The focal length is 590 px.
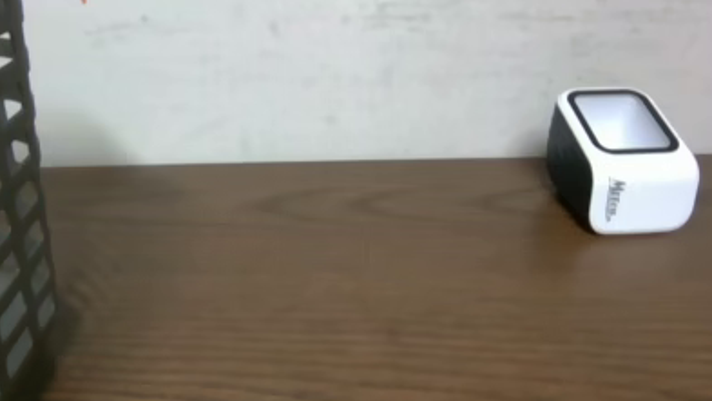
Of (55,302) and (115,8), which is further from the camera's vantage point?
(115,8)

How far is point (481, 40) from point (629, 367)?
34.0 centimetres

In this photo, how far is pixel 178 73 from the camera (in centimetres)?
56.7

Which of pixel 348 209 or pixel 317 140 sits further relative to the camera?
pixel 317 140

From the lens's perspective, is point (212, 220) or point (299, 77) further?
point (299, 77)

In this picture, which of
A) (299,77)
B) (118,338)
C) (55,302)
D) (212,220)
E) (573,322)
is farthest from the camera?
(299,77)

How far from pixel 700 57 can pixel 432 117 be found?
10.47 inches

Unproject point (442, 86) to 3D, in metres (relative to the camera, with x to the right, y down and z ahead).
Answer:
(0.084, -0.111, 0.600)

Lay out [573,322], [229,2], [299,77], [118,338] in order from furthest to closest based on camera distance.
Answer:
[299,77]
[229,2]
[573,322]
[118,338]

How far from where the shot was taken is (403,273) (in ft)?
1.447

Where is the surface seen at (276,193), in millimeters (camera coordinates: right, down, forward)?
(-76, -6, 556)

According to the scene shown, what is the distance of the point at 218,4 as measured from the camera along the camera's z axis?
1.783 feet

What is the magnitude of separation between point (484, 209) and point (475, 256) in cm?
8.0

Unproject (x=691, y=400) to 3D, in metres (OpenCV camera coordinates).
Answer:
(0.187, 0.112, 0.337)

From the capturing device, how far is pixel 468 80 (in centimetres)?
60.0

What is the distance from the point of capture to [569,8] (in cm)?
58.0

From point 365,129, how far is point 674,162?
0.276 metres

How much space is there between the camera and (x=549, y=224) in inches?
20.33

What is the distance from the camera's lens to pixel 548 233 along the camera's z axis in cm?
50.0

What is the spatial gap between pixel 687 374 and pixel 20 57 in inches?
15.74

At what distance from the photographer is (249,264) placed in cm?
44.8

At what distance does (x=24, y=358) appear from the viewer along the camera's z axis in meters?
0.299

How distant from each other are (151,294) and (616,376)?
30.8 centimetres
